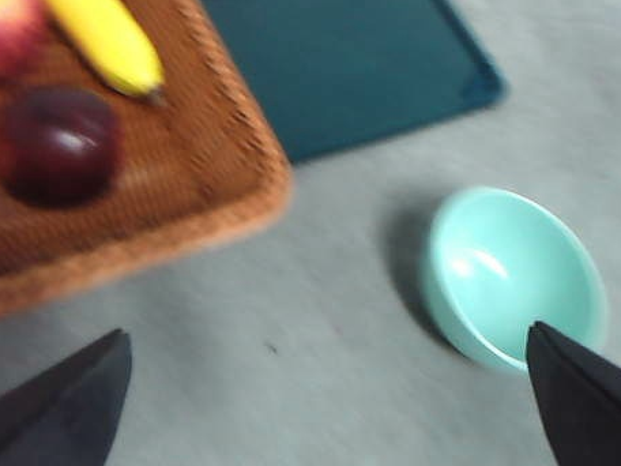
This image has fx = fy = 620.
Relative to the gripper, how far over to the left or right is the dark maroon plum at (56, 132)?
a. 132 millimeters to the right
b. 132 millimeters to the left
b
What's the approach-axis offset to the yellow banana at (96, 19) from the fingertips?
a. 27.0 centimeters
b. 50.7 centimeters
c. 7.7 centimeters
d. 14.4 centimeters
a
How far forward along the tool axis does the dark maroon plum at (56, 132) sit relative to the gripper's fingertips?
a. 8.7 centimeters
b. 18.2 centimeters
b
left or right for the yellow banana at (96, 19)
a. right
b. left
b
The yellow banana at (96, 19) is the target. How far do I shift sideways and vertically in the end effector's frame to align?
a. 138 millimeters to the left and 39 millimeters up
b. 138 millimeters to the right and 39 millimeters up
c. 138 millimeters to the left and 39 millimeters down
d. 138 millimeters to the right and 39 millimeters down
a
